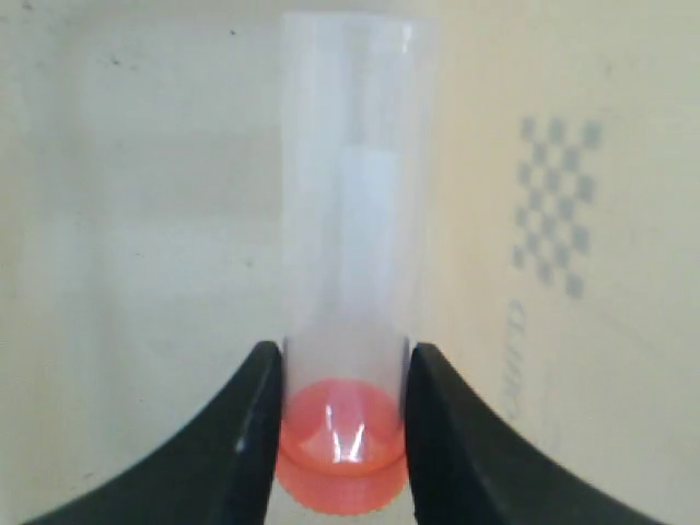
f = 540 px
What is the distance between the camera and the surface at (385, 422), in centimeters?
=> Approximately 12 cm.
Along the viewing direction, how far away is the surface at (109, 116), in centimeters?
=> Approximately 18 cm.
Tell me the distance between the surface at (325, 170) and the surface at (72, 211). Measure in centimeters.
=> Approximately 9 cm.
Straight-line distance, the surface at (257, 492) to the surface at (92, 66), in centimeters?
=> Approximately 15 cm.
